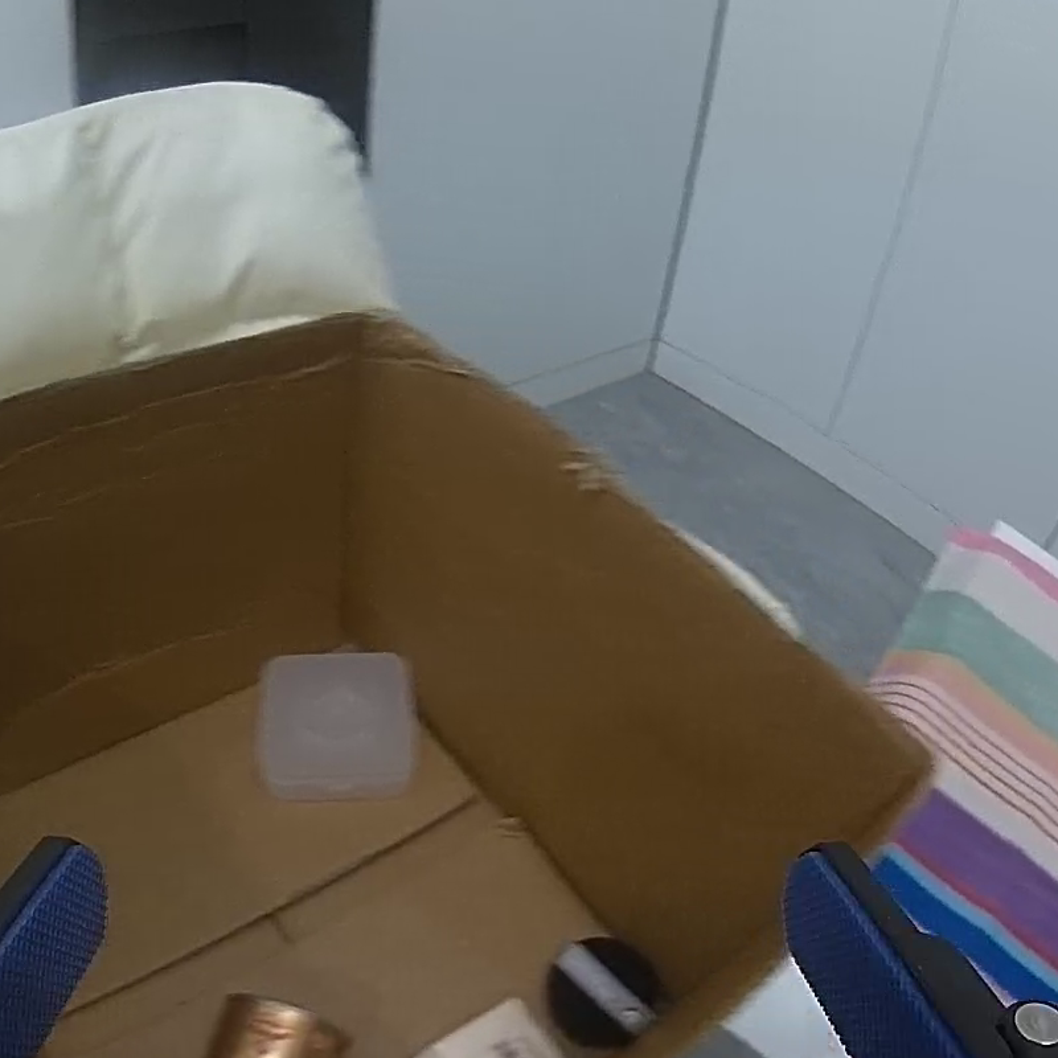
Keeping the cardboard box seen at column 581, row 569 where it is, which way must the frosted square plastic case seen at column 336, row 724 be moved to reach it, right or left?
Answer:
Right
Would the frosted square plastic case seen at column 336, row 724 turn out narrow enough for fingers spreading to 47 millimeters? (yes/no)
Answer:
No
